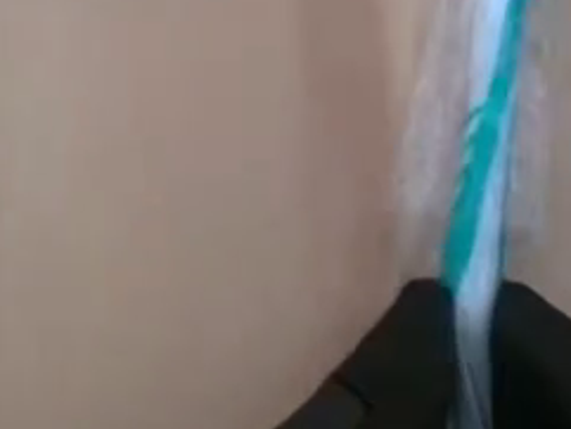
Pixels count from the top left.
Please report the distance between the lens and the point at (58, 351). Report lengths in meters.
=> 0.11 m
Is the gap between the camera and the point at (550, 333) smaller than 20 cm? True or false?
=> true
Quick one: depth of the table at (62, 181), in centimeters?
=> 12 cm
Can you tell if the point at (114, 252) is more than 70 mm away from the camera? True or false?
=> true
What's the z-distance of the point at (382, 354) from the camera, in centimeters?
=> 8 cm
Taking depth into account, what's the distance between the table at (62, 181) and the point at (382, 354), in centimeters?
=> 6 cm
